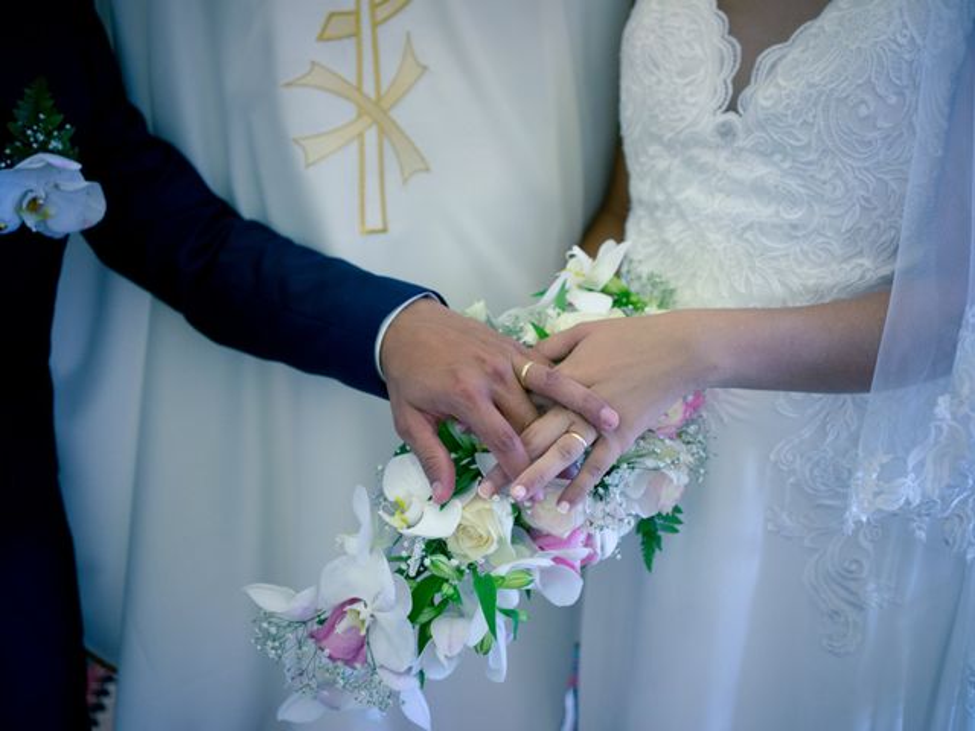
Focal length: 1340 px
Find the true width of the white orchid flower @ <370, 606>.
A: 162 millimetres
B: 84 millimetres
B
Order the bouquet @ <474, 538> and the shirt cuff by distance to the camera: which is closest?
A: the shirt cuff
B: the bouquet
B
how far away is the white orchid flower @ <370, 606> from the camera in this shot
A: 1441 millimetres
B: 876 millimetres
B
